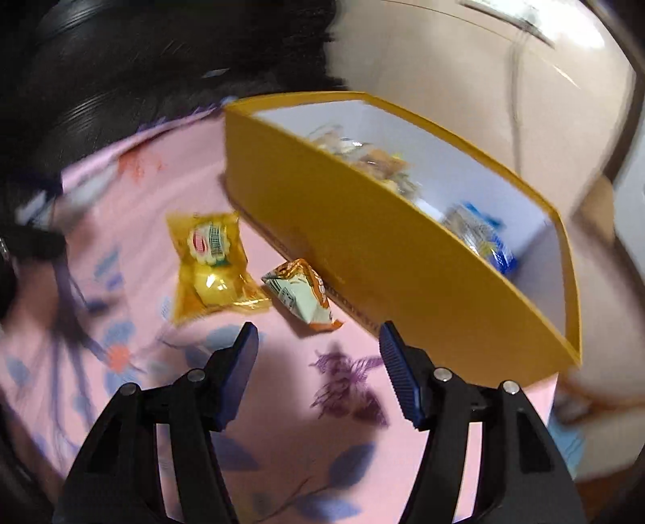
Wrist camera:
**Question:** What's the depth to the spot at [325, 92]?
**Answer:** ~251 millimetres

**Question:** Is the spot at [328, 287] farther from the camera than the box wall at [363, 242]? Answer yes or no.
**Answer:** Yes

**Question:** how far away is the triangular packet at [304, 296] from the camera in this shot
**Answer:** ~163 millimetres

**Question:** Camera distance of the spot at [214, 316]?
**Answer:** ~187 millimetres

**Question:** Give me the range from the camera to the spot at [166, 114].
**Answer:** ~296 millimetres

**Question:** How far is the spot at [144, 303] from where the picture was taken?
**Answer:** ~179 millimetres

